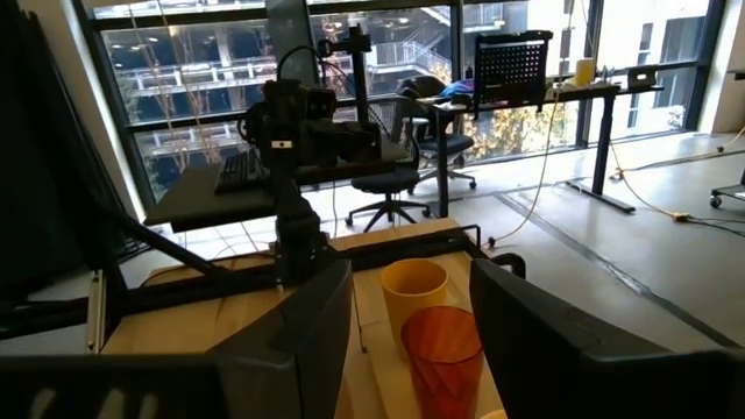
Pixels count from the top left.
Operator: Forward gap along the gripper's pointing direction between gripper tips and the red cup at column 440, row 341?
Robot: 254 mm.
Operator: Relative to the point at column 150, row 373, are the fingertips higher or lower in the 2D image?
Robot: Higher.
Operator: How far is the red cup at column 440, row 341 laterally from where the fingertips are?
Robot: 59 mm right.
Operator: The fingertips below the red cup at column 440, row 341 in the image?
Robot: No.
